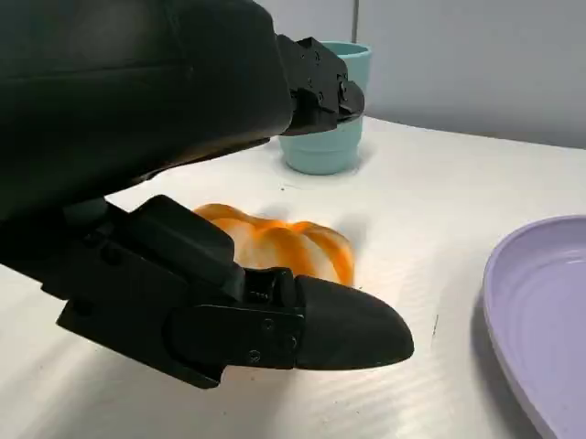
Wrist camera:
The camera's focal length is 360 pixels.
Prompt: how far away is point <380, 104> from point <426, 251>
Use inches.
Response: about 10.9 inches

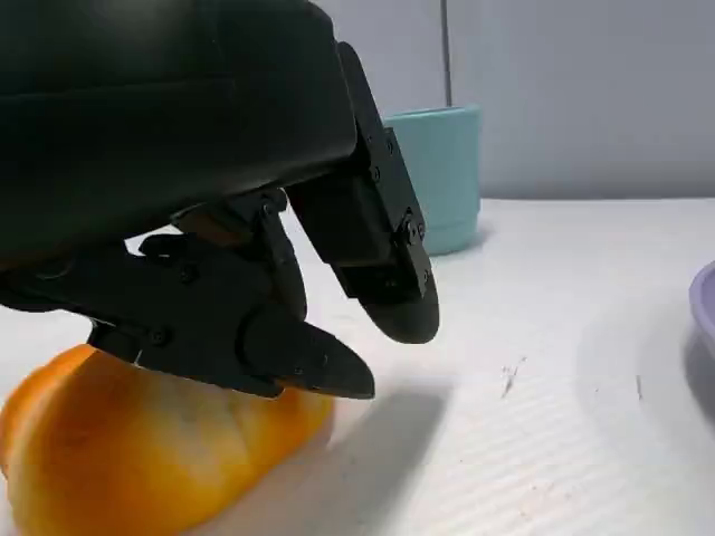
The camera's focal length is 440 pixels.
Prompt: how far away is point <464, 284> from point <370, 448>
Use inches.
Response: about 5.6 inches

